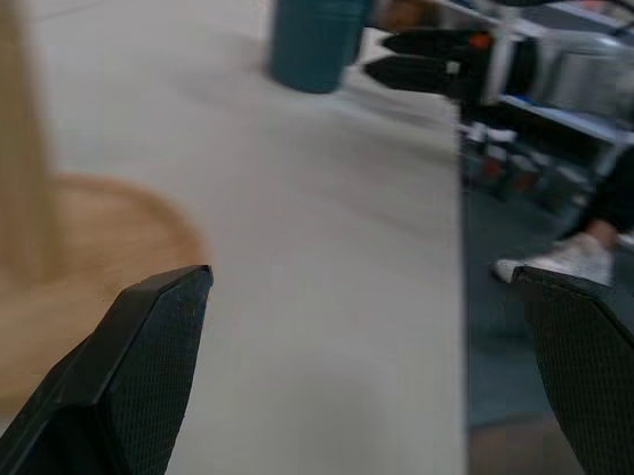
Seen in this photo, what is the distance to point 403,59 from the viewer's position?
397mm

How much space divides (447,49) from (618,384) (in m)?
0.383

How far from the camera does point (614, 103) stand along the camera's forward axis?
35.9 cm

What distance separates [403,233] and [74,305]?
17.9 cm

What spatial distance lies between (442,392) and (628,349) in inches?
5.11

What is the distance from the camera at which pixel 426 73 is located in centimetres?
39.1

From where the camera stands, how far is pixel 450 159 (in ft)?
1.181

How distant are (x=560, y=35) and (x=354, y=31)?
0.558 ft

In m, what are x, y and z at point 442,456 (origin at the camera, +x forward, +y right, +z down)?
(0.161, 0.046, 0.080)

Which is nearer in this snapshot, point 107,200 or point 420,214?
point 107,200

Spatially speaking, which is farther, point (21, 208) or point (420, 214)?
point (420, 214)

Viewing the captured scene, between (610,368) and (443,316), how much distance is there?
0.515 feet

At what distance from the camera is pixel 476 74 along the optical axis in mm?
376

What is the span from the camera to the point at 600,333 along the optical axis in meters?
0.071

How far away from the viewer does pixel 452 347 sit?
0.207 m

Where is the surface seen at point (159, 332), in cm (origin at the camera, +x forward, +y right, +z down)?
(7.3, -2.6, 1.6)

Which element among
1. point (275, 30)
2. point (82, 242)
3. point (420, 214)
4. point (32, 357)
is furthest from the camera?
point (275, 30)

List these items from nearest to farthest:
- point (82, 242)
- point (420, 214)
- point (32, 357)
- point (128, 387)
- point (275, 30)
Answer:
point (128, 387), point (32, 357), point (82, 242), point (420, 214), point (275, 30)

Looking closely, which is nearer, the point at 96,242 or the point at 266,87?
the point at 96,242

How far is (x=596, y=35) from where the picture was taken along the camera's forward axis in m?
0.360

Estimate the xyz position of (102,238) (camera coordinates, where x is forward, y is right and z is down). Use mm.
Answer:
(203, -97, 0)

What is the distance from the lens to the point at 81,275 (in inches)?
7.23
